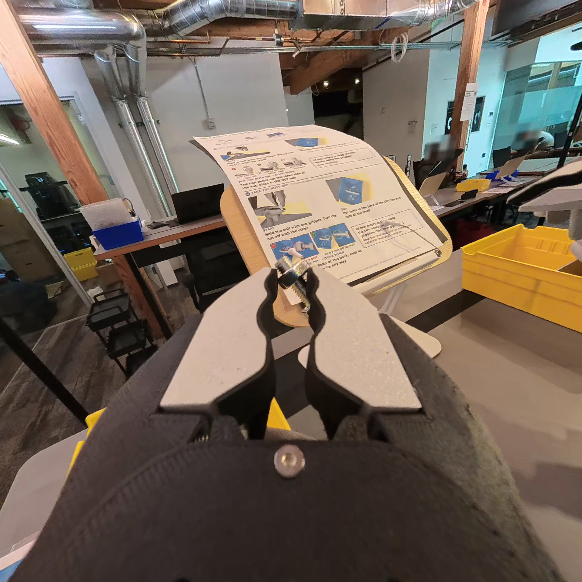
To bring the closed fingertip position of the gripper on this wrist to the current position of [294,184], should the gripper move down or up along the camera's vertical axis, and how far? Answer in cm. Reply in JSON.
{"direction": "up", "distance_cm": 15.4}

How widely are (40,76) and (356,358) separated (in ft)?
8.77

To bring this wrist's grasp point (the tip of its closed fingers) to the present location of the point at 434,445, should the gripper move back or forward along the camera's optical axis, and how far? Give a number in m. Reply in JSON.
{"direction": "back", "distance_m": 0.088}

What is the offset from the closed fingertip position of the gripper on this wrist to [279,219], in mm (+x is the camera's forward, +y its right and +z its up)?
(204, -16, 91)

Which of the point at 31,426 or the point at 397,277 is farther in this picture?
the point at 31,426

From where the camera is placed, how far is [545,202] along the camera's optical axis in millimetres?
221

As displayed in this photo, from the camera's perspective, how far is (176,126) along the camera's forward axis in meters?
3.58

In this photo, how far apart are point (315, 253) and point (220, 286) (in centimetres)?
187.9

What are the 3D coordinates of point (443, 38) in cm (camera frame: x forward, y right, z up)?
(475.6, 297.3, 490.9)

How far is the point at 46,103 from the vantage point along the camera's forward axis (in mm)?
1659

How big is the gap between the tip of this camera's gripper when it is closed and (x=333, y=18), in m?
3.82

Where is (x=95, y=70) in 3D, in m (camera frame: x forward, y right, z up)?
(2.928, -2.339, 2.648)

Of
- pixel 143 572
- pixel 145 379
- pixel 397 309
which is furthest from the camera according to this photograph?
pixel 397 309

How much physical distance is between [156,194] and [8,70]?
2.08 m

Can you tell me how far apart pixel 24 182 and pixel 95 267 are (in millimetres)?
1731

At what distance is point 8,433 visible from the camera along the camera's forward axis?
1.84m

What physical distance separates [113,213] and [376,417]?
1.49m

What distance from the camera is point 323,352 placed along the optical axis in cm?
7.8

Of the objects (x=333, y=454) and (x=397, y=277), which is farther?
(x=397, y=277)

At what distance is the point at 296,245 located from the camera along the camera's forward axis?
33.8cm

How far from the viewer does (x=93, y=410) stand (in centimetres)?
188.8

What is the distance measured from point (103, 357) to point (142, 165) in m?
2.62

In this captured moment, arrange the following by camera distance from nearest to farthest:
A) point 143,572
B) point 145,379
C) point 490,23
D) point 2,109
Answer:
1. point 143,572
2. point 145,379
3. point 2,109
4. point 490,23

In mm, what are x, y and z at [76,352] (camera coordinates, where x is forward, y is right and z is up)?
(2633, -2312, -662)

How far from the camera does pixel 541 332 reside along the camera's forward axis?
430 millimetres

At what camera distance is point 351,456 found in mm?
49

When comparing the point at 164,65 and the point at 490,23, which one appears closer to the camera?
the point at 164,65
